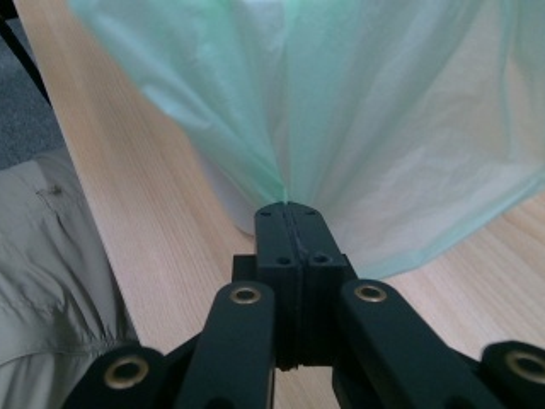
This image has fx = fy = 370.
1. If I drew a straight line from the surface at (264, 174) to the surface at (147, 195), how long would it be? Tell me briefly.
It comes to 0.121 metres.
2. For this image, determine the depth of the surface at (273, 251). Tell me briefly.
I'd say 0.088 metres.
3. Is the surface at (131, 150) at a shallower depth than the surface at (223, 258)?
no
